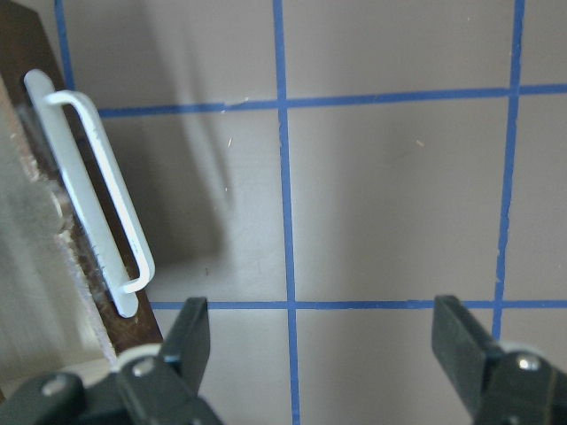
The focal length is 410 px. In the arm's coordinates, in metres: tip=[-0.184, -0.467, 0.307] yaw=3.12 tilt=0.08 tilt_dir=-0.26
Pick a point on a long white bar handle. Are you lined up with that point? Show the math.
Long white bar handle: pixel (48, 101)
Spot straight below the gripper: (329, 193)
Error right in the image ≈ -0.205 m
Error up in the image ≈ 0.094 m
Image right, in the arm's axes = (cos(yaw), sin(yaw)) = (cos(3.12), sin(3.12)) = (-1.000, 0.022)
Image up, in the arm's axes = (-sin(yaw), cos(yaw)) = (-0.022, -1.000)
Move = error right * image right + error up * image up = -0.205 * (-1.000, 0.022) + 0.094 * (-0.022, -1.000) = (0.203, -0.099) m
Goal = tip + move = (-0.184, -0.467) + (0.203, -0.099) = (0.019, -0.566) m
Length of the move = sqrt(0.203^2 + (-0.099)^2) = 0.226 m
Lined up (within 0.02 m)? 0.226 >= 0.02, so no
